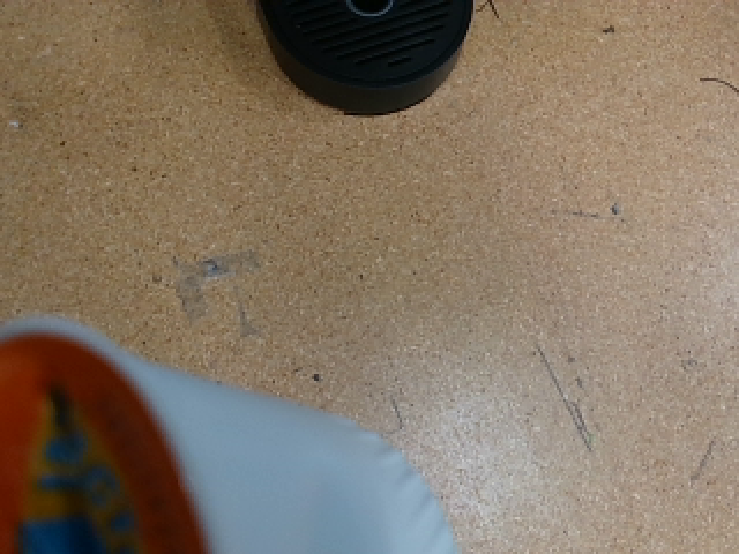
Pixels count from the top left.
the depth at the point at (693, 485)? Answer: 367mm
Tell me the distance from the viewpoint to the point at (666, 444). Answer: 371mm
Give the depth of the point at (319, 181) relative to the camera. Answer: 395mm
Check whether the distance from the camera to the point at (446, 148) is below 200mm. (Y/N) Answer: N
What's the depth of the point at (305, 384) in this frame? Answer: 363mm
